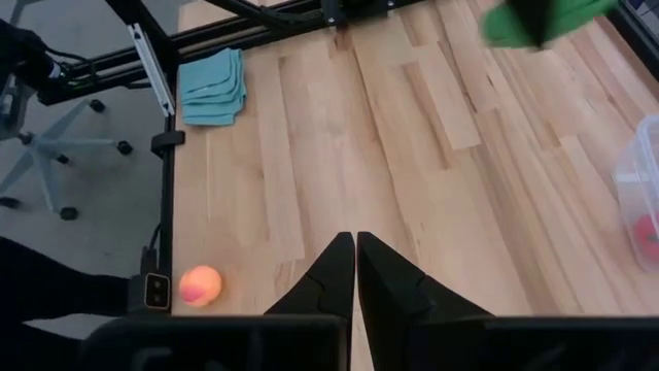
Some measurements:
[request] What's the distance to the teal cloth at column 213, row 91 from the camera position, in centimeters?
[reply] 57.1 cm, roughly.
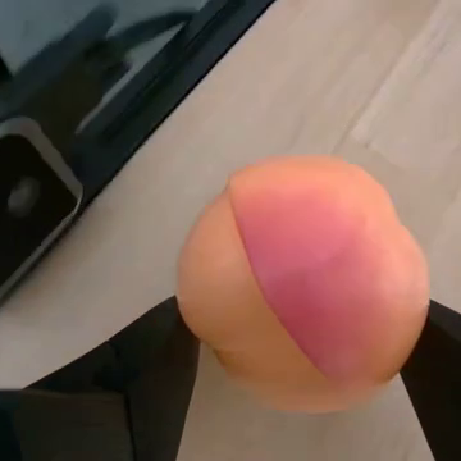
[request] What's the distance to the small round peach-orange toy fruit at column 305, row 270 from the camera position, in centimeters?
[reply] 7.3 cm, roughly.
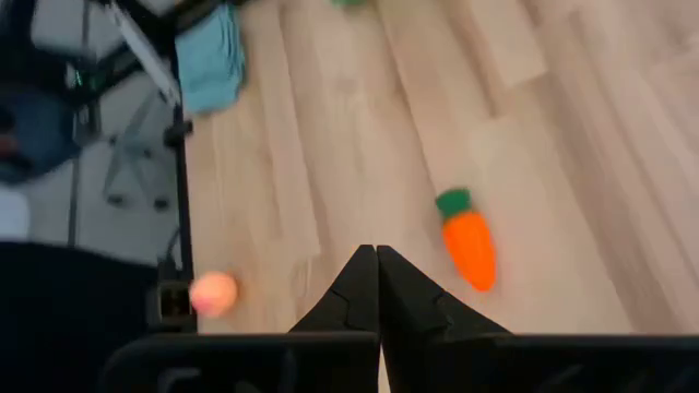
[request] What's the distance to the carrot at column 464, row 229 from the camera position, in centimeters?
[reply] 31.0 cm, roughly.
